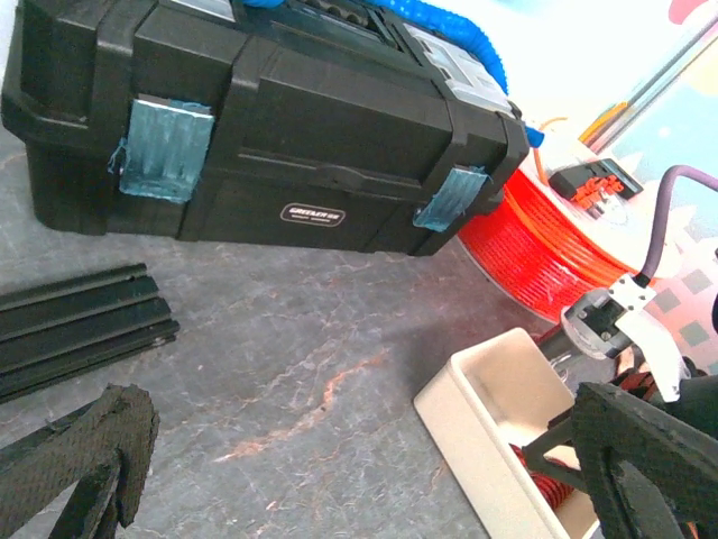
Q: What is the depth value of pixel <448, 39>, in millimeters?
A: I'd estimate 475 millimeters.
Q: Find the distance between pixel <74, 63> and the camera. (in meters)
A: Somewhere near 0.227 meters.
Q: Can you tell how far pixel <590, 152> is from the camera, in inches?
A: Depth: 27.4 inches.
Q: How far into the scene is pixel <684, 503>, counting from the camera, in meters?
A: Roughly 0.062 meters from the viewpoint.
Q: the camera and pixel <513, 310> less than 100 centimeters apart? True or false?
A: true
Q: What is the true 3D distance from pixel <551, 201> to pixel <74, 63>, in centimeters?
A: Estimated: 44.4 centimeters.
